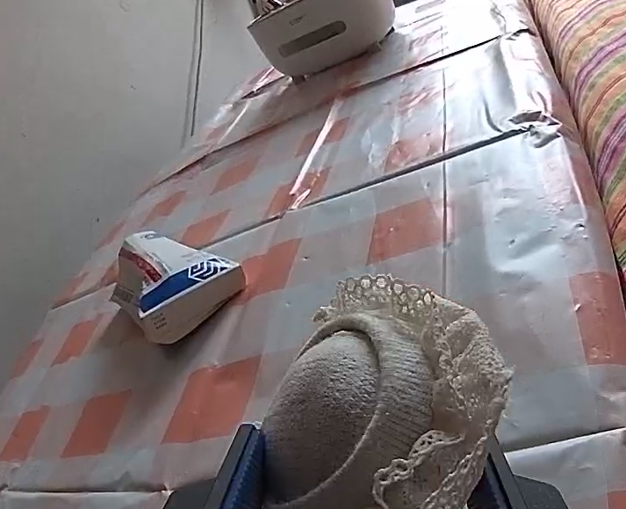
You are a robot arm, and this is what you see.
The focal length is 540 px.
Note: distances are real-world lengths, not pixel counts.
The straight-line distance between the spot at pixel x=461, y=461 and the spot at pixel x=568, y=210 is 21.4 cm.
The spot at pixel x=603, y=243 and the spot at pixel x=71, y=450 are 35.8 cm apart.
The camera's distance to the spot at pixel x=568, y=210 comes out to 26.6 cm.
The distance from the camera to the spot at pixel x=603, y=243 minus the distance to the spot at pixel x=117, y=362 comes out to -15.7 cm.
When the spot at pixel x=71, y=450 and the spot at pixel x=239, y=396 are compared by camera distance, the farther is the spot at pixel x=71, y=450.
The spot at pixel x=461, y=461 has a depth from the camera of 9.4 cm.
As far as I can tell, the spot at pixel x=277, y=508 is 10.4 cm from the camera.
